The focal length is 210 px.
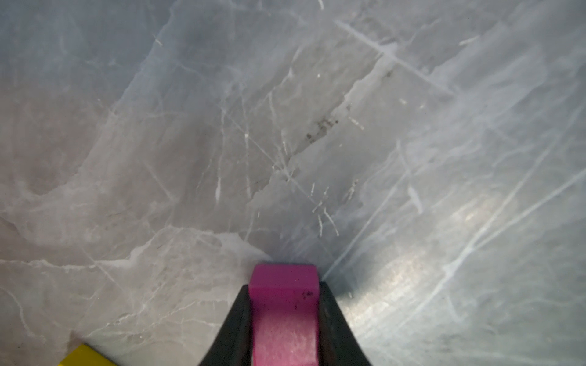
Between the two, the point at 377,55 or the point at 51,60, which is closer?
the point at 377,55

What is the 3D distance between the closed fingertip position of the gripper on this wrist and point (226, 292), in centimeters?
3.5

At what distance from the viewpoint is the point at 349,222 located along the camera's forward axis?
0.089 meters

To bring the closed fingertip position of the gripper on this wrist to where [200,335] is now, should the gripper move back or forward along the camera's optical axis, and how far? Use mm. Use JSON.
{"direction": "forward", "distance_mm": 21}

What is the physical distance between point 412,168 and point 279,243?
0.211 ft

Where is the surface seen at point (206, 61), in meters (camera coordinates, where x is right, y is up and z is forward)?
(-0.035, 0.048, 0.089)

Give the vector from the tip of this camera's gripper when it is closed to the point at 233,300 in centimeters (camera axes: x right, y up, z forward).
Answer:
(-2.9, -0.9, 1.2)

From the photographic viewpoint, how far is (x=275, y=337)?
0.084m

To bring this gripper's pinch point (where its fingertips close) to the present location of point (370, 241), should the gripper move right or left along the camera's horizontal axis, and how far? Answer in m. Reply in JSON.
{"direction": "right", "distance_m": 0.035}

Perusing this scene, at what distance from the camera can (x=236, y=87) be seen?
0.089 meters

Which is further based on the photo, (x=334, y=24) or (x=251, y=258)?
(x=251, y=258)

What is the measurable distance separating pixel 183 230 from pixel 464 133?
130 millimetres

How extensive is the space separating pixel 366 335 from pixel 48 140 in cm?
19.3

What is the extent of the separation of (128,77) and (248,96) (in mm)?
61

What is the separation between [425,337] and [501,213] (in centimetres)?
5.9

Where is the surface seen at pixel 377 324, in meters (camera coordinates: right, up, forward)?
(0.042, -0.063, 0.094)

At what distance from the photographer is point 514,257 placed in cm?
7.9

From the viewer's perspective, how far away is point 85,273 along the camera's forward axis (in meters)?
0.126

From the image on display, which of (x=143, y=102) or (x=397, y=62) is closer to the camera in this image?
(x=397, y=62)

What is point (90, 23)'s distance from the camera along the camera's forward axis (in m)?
0.097

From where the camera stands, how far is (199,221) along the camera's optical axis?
0.103m

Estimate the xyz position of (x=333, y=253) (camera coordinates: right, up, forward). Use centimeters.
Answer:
(2.1, -3.2, 9.3)

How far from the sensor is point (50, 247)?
12.8cm

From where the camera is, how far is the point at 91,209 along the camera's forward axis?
0.116m

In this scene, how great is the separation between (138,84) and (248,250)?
0.091m
